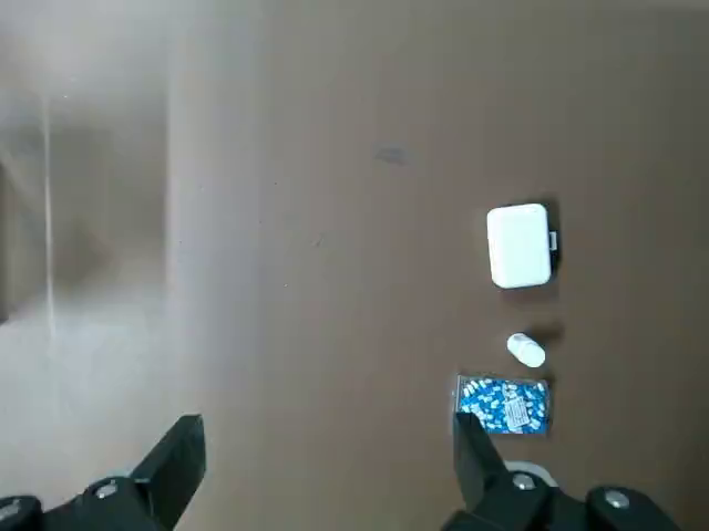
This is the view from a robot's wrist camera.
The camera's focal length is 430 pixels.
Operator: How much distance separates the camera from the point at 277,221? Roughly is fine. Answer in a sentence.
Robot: I'd estimate 589 millimetres.
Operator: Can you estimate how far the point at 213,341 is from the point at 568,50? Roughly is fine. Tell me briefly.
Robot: Looks like 626 millimetres.
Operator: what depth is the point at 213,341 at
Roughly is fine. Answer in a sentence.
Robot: The depth is 609 millimetres.
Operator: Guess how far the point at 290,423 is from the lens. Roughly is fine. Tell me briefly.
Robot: Looks like 623 millimetres.
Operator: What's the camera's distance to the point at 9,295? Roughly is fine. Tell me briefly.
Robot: Roughly 600 millimetres.
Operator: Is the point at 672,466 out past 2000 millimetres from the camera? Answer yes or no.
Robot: no
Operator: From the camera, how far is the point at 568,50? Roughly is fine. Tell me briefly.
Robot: Roughly 563 millimetres.
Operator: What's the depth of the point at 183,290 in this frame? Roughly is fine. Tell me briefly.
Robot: Estimated at 600 millimetres.
